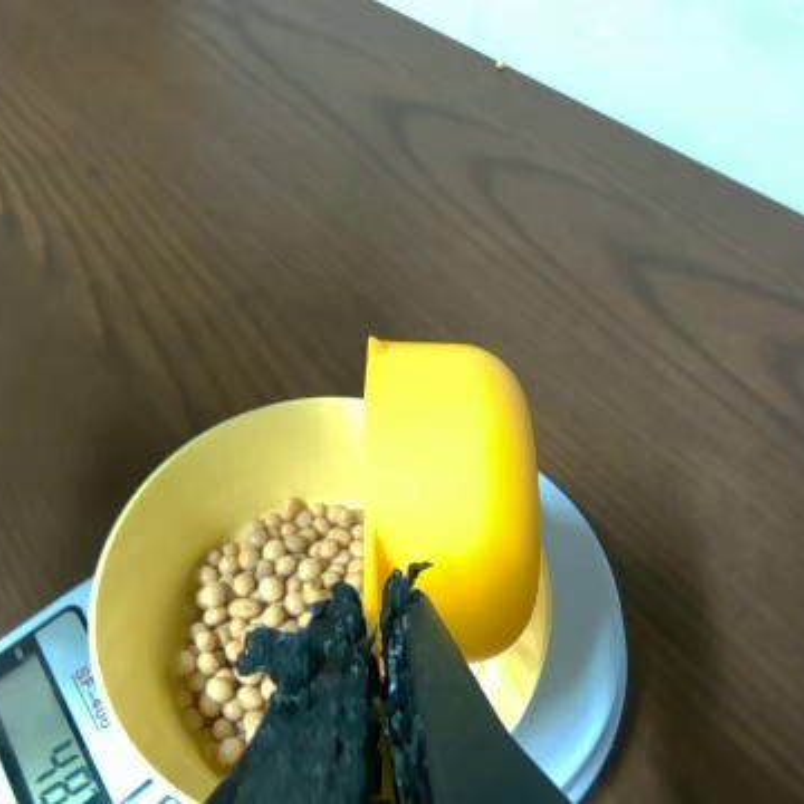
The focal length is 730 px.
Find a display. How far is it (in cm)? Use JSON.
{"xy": [39, 711], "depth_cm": 23.4}
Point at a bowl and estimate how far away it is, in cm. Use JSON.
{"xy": [282, 454], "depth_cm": 23.5}
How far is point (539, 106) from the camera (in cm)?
49.2
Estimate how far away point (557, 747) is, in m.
0.206
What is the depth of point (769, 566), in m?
0.278
